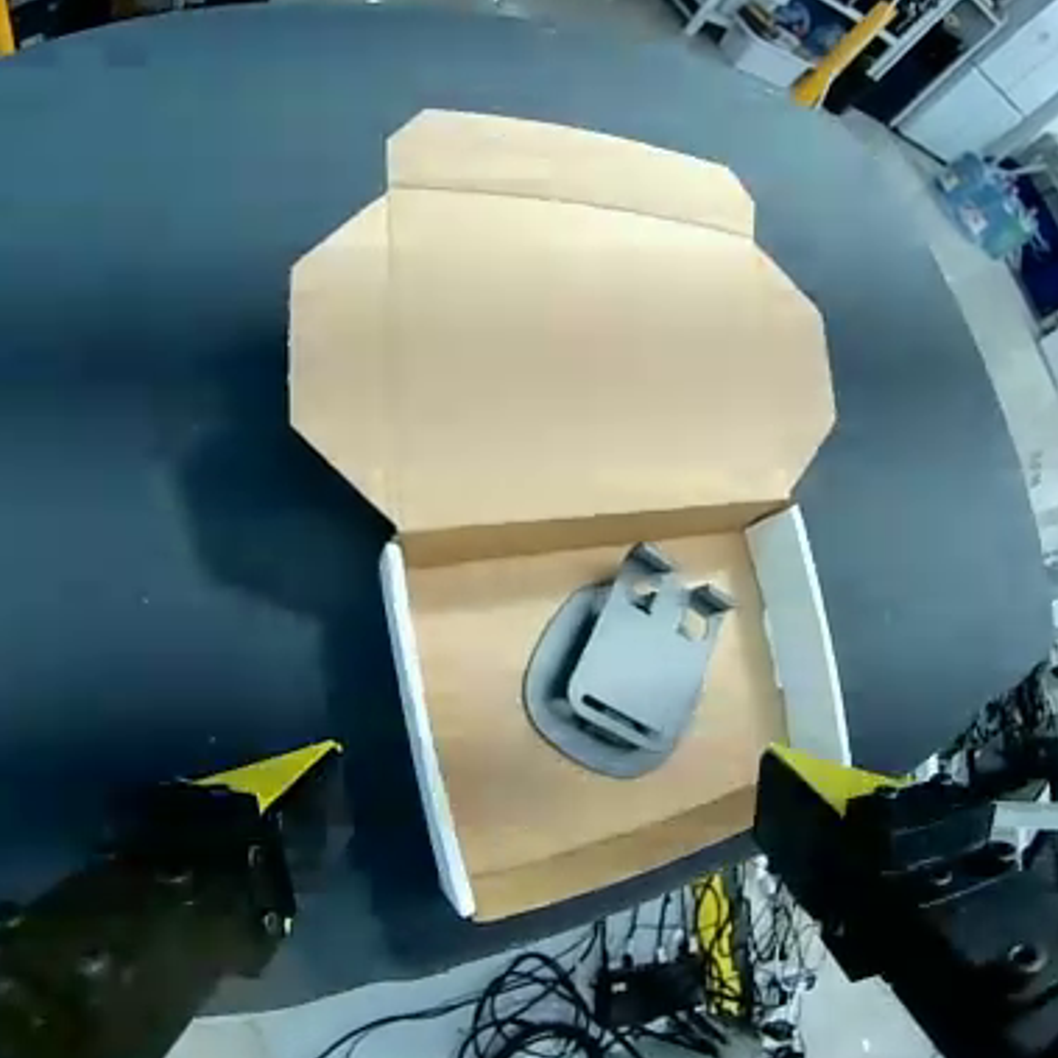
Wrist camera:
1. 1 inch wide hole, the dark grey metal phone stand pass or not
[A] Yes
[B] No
B
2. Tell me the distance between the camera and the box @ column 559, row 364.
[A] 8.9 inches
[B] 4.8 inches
A
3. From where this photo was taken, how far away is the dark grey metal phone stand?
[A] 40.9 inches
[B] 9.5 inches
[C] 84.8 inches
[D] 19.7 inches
B
